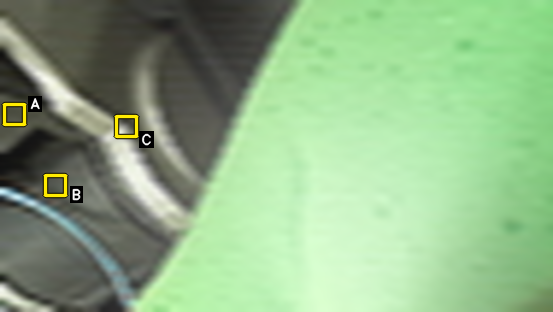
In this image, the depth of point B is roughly 250mm.
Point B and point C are 52mm apart.
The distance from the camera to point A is 225mm.
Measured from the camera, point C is 230mm away.
